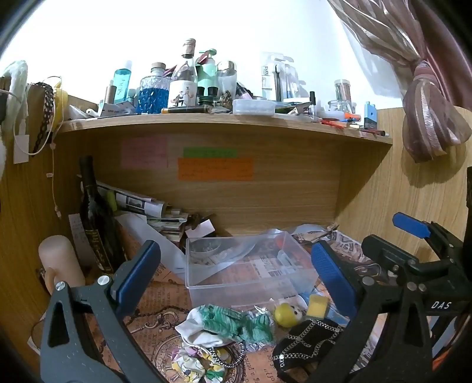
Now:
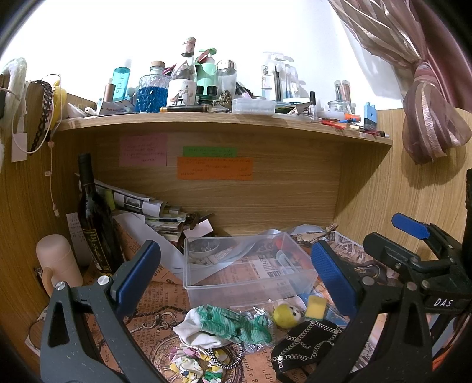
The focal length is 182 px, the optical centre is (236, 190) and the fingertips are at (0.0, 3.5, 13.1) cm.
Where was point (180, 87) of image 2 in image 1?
[181, 89]
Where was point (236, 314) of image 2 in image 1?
[238, 313]
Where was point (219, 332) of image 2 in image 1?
[220, 331]
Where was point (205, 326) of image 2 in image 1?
[207, 326]
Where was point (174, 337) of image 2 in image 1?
[176, 336]
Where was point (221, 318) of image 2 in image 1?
[222, 318]
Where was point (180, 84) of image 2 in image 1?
[181, 85]
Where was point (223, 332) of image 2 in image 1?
[224, 331]
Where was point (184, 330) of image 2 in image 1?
[186, 329]
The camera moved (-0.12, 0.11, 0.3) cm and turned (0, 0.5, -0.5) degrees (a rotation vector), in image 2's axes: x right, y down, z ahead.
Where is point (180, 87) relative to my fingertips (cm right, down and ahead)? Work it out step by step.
In image 1: (181, 89)
Lens distortion: too large to triangulate
Estimated depth ≈ 26.0 cm
Right of the camera ≈ -9.4 cm
Down from the camera ≈ -17.3 cm
Offset = (right, down, depth) - fingertips = (-9.4, -17.3, 26.0) - (0.0, 3.5, 13.1) = (-9.4, -20.8, 12.9) cm
Is that point where the fingertips would close? no
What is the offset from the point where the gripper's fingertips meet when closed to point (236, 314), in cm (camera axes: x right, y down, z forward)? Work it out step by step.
In image 1: (238, 313)
Lens distortion: too large to triangulate
Estimated depth ≈ 23.4 cm
Right of the camera ≈ 0.1 cm
Down from the camera ≈ 19.3 cm
Offset = (right, down, depth) - fingertips = (0.1, 19.3, 23.4) - (0.0, 3.5, 13.1) = (0.1, 15.8, 10.3) cm
Is that point where the fingertips would close? no
